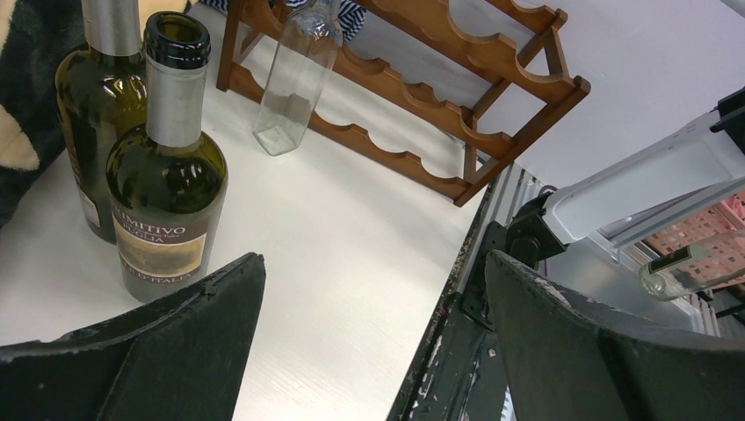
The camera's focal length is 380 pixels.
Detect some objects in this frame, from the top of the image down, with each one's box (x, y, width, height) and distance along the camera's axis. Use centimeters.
- clear glass bottle: [253, 0, 90, 156], 41.1 cm
- wooden wine rack: [217, 0, 373, 206], 64.2 cm
- green wine bottle: [55, 0, 91, 243], 24.2 cm
- dark plush blanket: [0, 0, 188, 228], 26.6 cm
- green wine bottle: [106, 12, 122, 291], 23.0 cm
- pink basket: [644, 190, 101, 99], 71.1 cm
- clear glass bottle: [639, 232, 106, 69], 72.1 cm

